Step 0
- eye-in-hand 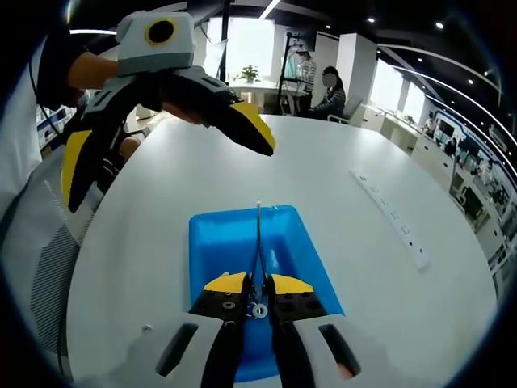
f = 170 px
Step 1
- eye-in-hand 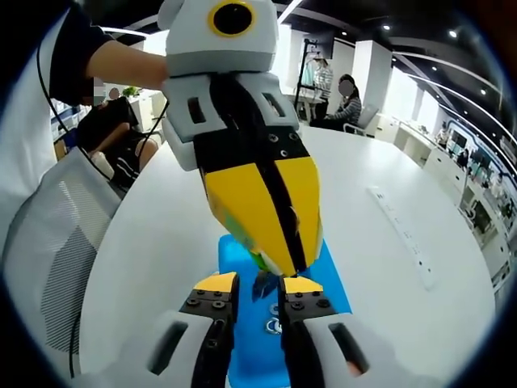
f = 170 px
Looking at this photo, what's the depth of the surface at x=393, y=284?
roughly 18.4 cm
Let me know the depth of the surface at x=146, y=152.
roughly 65.8 cm
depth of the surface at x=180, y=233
roughly 23.8 cm
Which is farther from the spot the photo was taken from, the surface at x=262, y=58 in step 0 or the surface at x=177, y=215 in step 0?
the surface at x=262, y=58 in step 0
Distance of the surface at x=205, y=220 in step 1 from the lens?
roughly 26.3 cm
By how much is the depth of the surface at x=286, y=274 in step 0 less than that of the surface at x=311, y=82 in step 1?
125.5 cm
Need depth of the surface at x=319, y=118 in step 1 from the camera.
roughly 210.1 cm
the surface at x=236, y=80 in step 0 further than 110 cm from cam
yes
